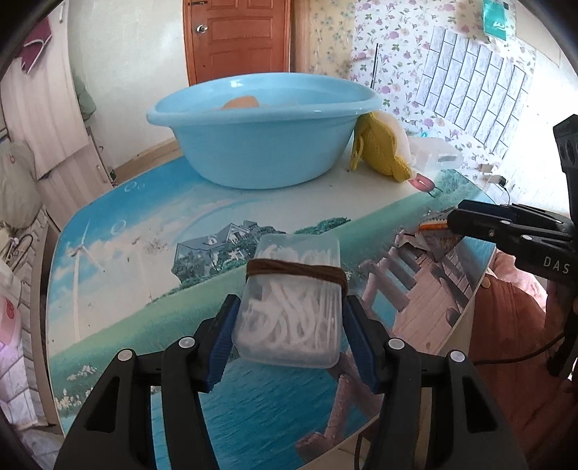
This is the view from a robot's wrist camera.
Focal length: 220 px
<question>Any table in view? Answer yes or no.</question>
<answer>yes</answer>
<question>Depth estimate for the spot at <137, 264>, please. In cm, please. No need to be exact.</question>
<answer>15cm</answer>
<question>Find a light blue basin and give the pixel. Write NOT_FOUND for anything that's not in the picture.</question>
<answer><260, 137></answer>
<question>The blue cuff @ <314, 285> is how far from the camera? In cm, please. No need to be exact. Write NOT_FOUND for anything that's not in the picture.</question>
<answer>NOT_FOUND</answer>
